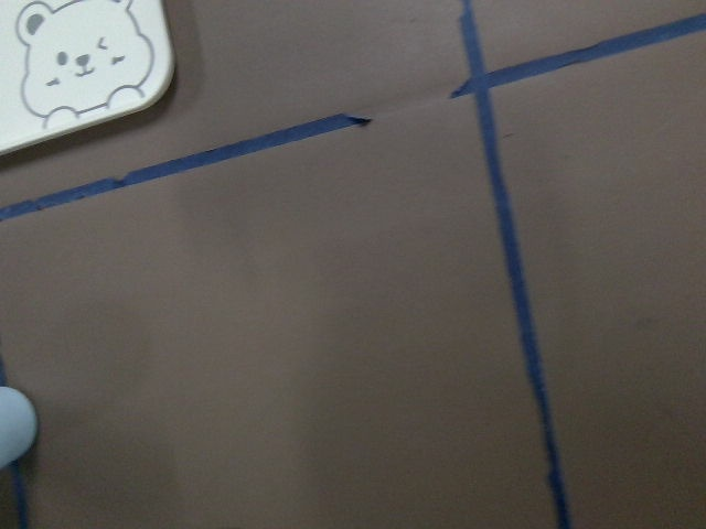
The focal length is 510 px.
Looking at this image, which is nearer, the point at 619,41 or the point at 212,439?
the point at 619,41

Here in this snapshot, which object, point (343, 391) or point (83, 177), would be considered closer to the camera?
point (343, 391)

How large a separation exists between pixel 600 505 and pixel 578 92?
260 millimetres

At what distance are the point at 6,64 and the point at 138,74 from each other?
0.115 metres

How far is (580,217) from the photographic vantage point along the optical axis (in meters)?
0.319

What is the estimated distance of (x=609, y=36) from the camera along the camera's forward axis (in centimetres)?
31.5

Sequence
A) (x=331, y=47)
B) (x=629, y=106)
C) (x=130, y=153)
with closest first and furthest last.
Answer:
1. (x=629, y=106)
2. (x=331, y=47)
3. (x=130, y=153)

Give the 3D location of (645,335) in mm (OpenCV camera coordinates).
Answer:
(179, 45, 314)

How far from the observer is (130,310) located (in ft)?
1.231

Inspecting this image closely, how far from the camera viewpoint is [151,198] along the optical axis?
37.1 centimetres

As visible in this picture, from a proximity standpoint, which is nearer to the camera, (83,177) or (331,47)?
(331,47)

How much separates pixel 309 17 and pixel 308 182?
0.113 m

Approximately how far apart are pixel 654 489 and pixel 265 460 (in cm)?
25.2

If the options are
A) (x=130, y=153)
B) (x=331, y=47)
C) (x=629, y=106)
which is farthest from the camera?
(x=130, y=153)

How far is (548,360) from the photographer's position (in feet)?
1.062

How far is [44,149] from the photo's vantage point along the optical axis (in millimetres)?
386

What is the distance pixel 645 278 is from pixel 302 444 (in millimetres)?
247

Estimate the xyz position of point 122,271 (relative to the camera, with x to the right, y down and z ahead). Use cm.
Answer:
(-17.0, 0.7, 37.6)

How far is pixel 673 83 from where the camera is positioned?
12.16 inches

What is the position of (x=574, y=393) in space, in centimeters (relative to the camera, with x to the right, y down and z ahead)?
(13.8, 8.3, 32.1)

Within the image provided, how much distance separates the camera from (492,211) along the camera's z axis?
0.329 metres

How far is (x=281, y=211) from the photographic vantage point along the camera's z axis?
0.354m

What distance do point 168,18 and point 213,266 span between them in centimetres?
18.2
